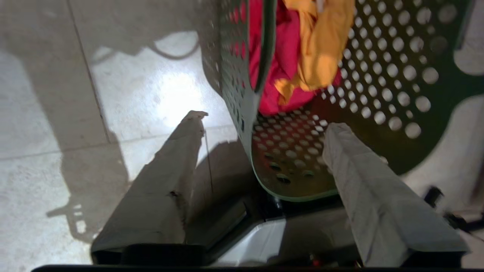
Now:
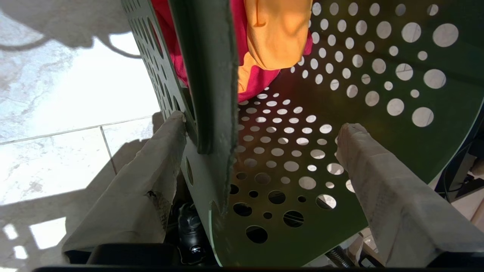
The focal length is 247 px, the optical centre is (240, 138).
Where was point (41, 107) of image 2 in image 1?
[177, 114]
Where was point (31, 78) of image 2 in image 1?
[177, 95]
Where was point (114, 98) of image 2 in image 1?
[220, 110]
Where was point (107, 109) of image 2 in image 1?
[214, 118]
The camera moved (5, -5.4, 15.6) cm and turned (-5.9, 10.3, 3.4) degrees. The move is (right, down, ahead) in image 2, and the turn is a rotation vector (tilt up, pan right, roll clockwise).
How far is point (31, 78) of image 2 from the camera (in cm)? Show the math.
In image 1: (177, 95)
Lens distortion: small
With the camera's turn undone = (177, 95) rotated by (5.9, -10.3, -3.4) degrees = (121, 70)
Parallax in x = 121 - 31 = 90 px
Pixels from centre = 121 - 240 = -119 px
Depth = (focal length * move right - pixels from centre * move ahead) / parallax = (247 * 5 - (-119) * 15.6) / 90 = (1235 - (-1856.4)) / 90 = 3091.4 / 90 = 34.3 cm
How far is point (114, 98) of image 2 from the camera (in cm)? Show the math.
In image 1: (220, 110)
Lens distortion: small
With the camera's turn undone = (220, 110) rotated by (5.9, -10.3, -3.4) degrees = (171, 85)
Parallax in x = 171 - 114 = 57 px
Pixels from centre = 171 - 240 = -69 px
Depth = (focal length * move right - pixels from centre * move ahead) / parallax = (247 * 5 - (-69) * 15.6) / 57 = (1235 - (-1076.4)) / 57 = 2311.4 / 57 = 40.6 cm
